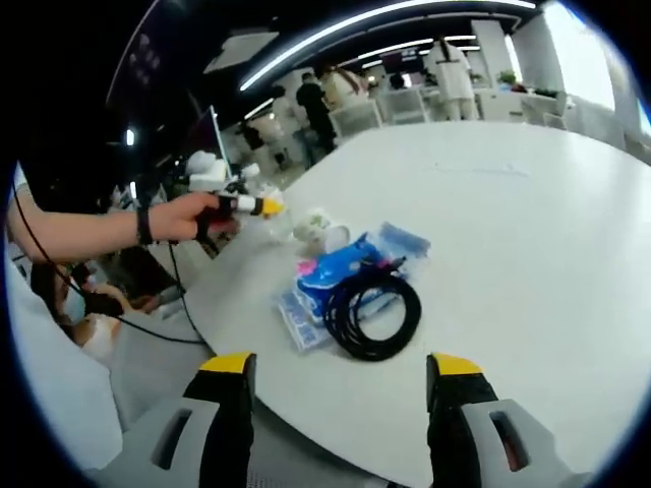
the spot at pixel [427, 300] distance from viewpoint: 23 cm
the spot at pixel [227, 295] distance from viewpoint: 40 cm
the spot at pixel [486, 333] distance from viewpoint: 17 cm
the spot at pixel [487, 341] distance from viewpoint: 17 cm
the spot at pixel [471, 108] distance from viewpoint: 174 cm
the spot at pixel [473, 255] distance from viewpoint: 25 cm
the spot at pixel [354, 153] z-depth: 79 cm
